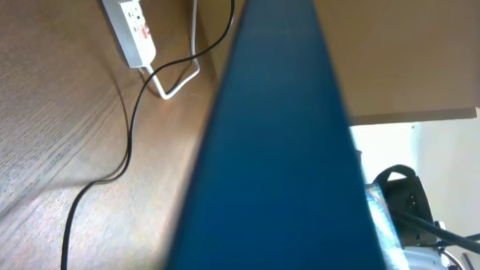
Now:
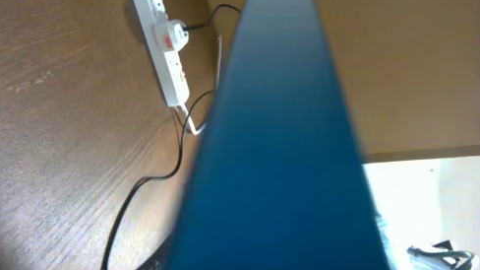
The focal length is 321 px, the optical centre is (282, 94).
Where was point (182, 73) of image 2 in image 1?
[145, 28]
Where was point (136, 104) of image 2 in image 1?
[85, 67]
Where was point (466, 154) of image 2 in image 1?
[455, 117]
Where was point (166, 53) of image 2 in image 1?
[123, 4]
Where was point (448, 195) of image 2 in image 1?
[426, 151]
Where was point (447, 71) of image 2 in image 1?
[444, 30]
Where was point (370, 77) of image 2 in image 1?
[361, 35]
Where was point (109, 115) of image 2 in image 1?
[46, 82]
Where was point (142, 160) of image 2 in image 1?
[96, 133]
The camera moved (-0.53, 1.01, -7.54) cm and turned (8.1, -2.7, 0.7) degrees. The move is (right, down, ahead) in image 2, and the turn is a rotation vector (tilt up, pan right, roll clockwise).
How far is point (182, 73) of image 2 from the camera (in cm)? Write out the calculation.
In image 1: (145, 28)
Lens distortion: small
With the camera's turn undone = (145, 28) rotated by (-8.1, 2.7, -0.7) degrees = (164, 77)
Shift in x = 164 − 182 = -18 px
Pixels from centre = 164 − 282 = -118 px
Depth = (focal length × move right − pixels from centre × move ahead) / shift = (321 × (-0.53) − (-118) × (-7.54)) / (-18) = (-170.13 − 889.72) / (-18) = -1059.85 / (-18) = 58.9 cm
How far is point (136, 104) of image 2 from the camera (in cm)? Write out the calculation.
In image 1: (85, 67)
Lens distortion: small
With the camera's turn undone = (85, 67) rotated by (-8.1, 2.7, -0.7) degrees = (105, 115)
Shift in x = 105 − 136 = -31 px
Pixels from centre = 105 − 282 = -177 px
Depth = (focal length × move right − pixels from centre × move ahead) / shift = (321 × (-0.53) − (-177) × (-7.54)) / (-31) = (-170.13 − 1334.58) / (-31) = -1504.71 / (-31) = 48.5 cm
